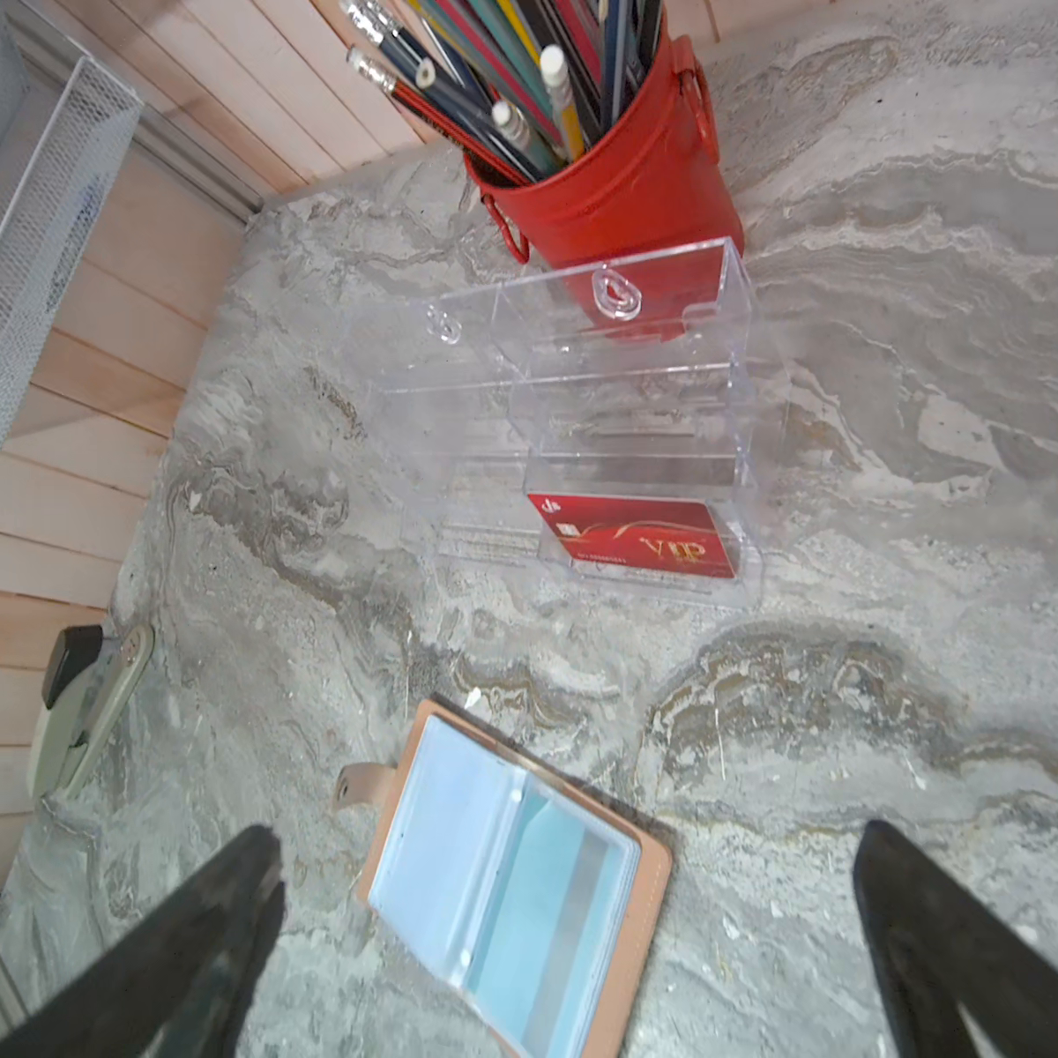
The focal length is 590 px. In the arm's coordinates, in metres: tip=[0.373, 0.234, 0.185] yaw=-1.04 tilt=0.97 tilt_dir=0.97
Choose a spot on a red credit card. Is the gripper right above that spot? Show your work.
Red credit card: at (648, 534)
Where the gripper would land: (792, 803)
Offset right in the picture ~ -0.039 m
Offset up in the picture ~ 0.102 m
Picture right, in the arm's axes = (cos(yaw), sin(yaw)) = (cos(-1.04), sin(-1.04)) = (0.506, -0.862)
Picture up, in the arm's axes = (-sin(yaw), cos(yaw)) = (0.862, 0.506)
Move = offset right * picture right + offset up * picture up = -0.039 * (0.506, -0.862) + 0.102 * (0.862, 0.506) = (0.068, 0.085) m
Target = tip + move = (0.373, 0.234) + (0.068, 0.085) = (0.441, 0.319) m
Distance to move = sqrt(0.068**2 + 0.085**2) = 0.109 m
Lined up (within 0.02 m)? 0.109 >= 0.02, so no
